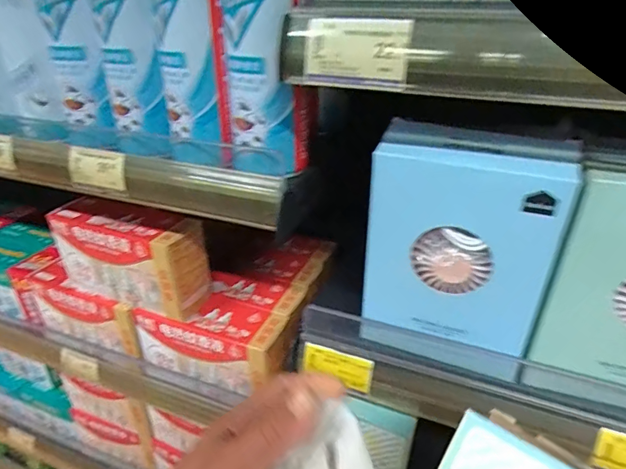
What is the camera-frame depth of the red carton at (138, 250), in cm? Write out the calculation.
Edges: (49, 228), (210, 273)
Physical size across the view ≈ 20.3 cm
Apparent size = √((210 - 49)² + (273 - 228)²) = 167 px
Focal length ≈ 420 px
Depth = focal length · physical size / apparent size = 420 · 20.3 / 167 = 51.1 cm
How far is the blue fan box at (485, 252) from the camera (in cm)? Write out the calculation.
Edges: (489, 131), (461, 344)
Physical size across the view ≈ 17.3 cm
Apparent size = √((489 - 461)² + (344 - 131)²) = 215 px
Depth = focal length · physical size / apparent size = 420 · 17.3 / 215 = 33.8 cm
